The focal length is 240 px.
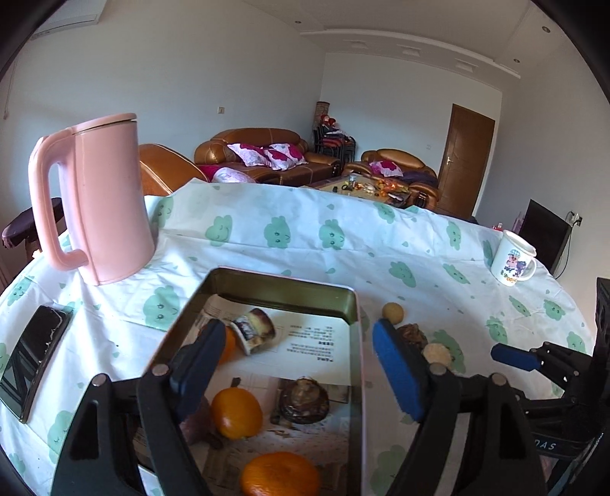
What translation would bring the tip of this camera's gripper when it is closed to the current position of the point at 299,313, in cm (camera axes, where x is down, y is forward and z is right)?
(2.1, 11.8, 0.1)

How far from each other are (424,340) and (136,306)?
1.030 feet

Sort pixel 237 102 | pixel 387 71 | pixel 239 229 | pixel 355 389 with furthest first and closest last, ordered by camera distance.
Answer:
pixel 387 71 → pixel 237 102 → pixel 239 229 → pixel 355 389

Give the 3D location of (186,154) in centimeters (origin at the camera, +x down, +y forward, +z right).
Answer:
(-119.7, 220.5, -126.3)

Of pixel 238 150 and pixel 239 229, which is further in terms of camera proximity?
pixel 238 150

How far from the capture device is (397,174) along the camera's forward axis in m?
3.17

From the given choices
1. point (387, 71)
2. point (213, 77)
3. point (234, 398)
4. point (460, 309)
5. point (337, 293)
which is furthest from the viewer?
point (387, 71)

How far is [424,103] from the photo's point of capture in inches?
120.50

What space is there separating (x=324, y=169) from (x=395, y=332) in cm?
328.6

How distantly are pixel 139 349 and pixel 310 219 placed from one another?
32.3cm

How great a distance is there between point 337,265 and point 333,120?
4351 millimetres

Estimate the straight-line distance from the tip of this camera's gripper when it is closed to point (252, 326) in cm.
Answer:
7.4

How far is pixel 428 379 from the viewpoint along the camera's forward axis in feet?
0.22

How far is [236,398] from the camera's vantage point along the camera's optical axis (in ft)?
0.44

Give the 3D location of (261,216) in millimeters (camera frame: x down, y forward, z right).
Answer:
(-75, 384, -63)

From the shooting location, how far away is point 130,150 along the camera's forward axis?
8.39 inches

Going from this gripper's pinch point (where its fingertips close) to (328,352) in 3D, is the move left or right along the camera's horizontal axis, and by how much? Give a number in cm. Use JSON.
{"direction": "right", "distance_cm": 2.8}

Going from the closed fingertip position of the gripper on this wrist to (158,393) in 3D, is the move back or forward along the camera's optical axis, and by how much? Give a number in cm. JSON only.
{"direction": "back", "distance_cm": 7.4}

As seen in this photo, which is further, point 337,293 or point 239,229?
point 239,229

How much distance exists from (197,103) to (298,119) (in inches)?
82.77

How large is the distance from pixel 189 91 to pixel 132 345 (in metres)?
2.73

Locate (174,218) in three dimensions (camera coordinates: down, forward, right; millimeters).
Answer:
(-73, 354, -212)

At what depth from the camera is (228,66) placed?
6.649 ft

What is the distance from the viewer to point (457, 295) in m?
0.30

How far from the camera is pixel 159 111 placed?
65.78 inches

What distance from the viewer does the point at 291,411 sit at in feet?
0.46

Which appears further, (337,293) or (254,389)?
(337,293)
